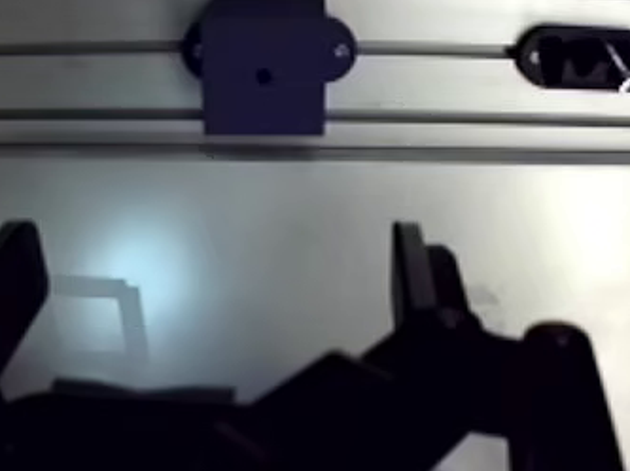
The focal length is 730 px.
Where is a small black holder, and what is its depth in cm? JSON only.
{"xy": [267, 48], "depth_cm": 42.2}
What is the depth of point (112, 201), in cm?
52.3
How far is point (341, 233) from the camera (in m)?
0.542
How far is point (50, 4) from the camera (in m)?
0.474
